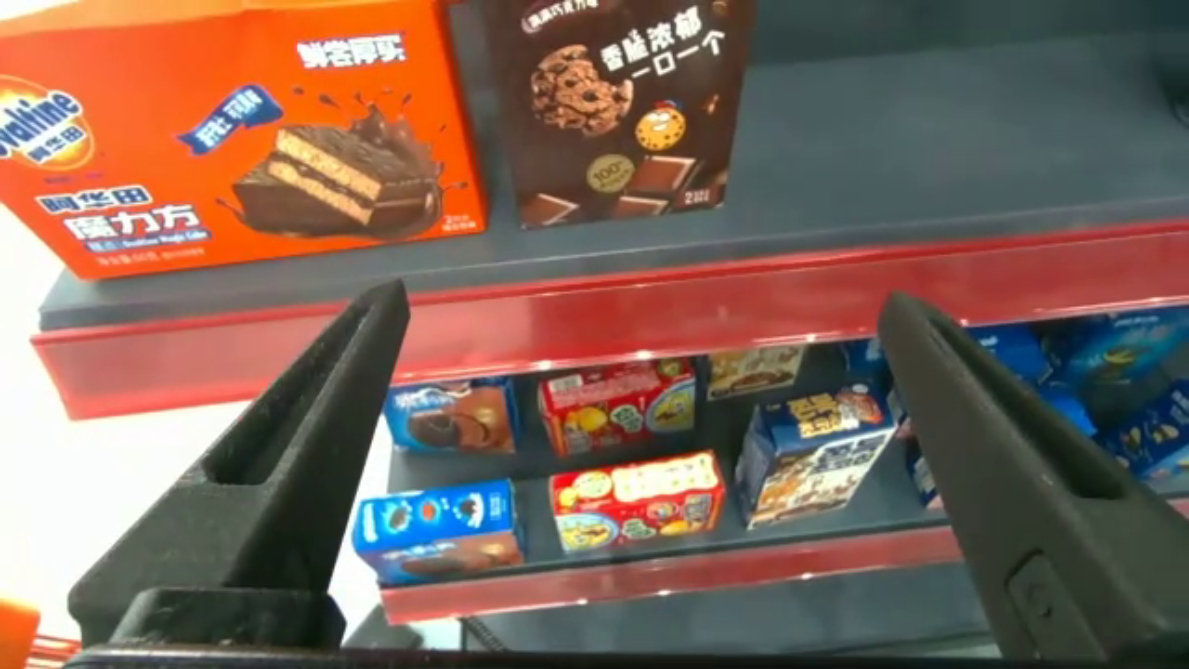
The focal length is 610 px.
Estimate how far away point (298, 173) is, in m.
0.22
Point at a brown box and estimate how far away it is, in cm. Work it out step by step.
Position in the image: (617, 67)
Edge pixels: (502, 114), (736, 114)
Span in the image = 736 - 502 = 234 px
True span: about 8.5 cm
Depth = focal length * true span / span in the image = 610 * 8.5 / 234 = 22.2 cm
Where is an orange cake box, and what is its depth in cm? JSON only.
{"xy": [233, 131], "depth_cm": 20.7}
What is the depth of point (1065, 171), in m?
0.28
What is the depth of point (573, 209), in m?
0.25
